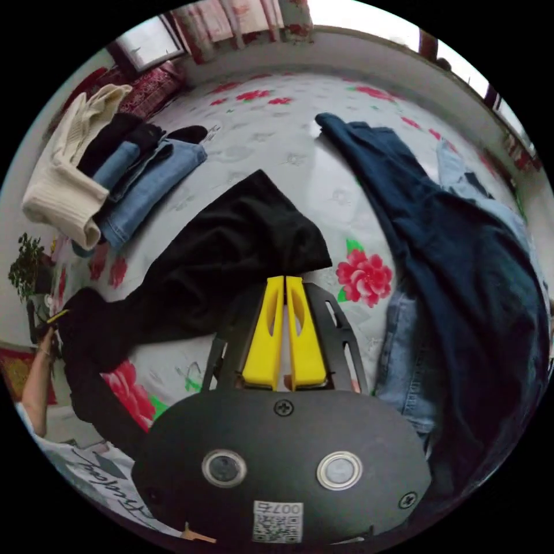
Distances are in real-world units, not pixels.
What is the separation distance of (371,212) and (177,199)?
331 millimetres

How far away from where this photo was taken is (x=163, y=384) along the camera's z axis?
0.184 meters

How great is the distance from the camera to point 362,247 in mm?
190

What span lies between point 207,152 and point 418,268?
17.24 inches

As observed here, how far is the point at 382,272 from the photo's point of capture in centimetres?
18.1

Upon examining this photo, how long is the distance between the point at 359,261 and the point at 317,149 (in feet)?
0.732

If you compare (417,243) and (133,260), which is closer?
(417,243)

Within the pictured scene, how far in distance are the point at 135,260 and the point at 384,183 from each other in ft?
1.471

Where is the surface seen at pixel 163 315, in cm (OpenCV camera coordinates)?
(-16.1, 4.5, 19.1)

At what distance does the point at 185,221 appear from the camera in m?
0.232

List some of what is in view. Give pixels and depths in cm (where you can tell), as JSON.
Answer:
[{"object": "black pants", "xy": [231, 259]}, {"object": "bed", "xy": [277, 144], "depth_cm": 24.5}]

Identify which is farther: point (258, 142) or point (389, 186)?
point (258, 142)

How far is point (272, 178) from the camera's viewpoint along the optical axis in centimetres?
22.7

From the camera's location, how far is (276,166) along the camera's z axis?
23.2 centimetres

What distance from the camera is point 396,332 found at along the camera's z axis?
0.149 m

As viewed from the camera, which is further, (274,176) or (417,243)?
(274,176)

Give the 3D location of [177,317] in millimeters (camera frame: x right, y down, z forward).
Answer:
(-135, 44, 189)

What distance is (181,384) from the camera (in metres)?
0.182
